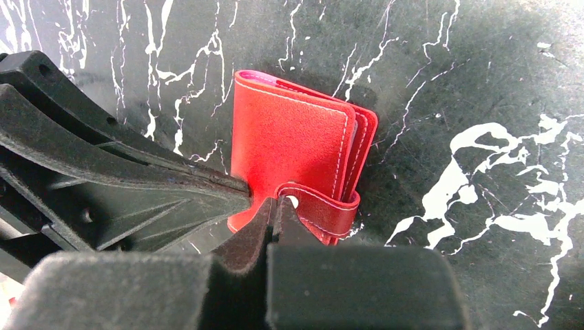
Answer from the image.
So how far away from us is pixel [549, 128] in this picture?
The camera is 104 millimetres from pixel [549, 128].
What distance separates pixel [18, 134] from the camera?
About 99 millimetres.
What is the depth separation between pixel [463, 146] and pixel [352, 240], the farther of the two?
Pixel [352, 240] sits 46 millimetres further back.
